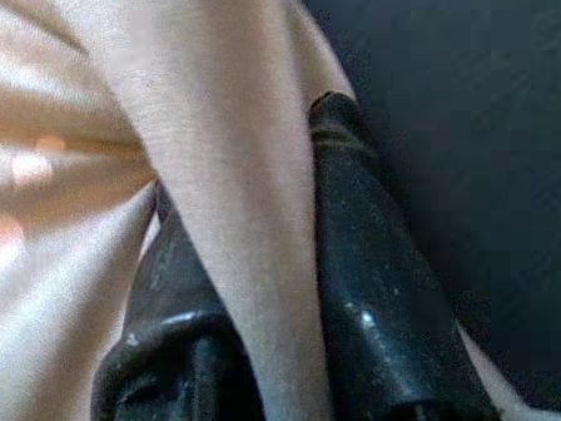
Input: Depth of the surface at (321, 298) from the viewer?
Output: Approximately 5.5 centimetres.
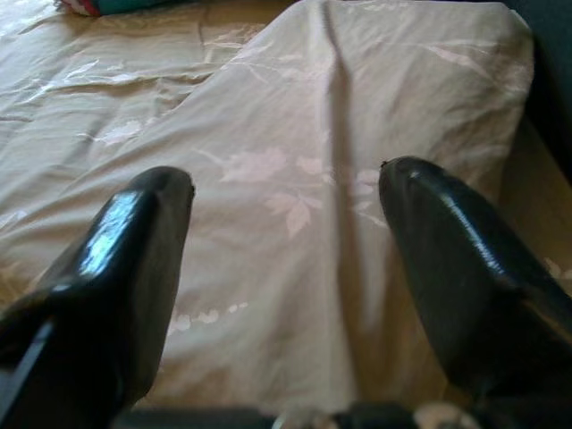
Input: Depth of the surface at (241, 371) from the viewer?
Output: Approximately 20.4 centimetres.
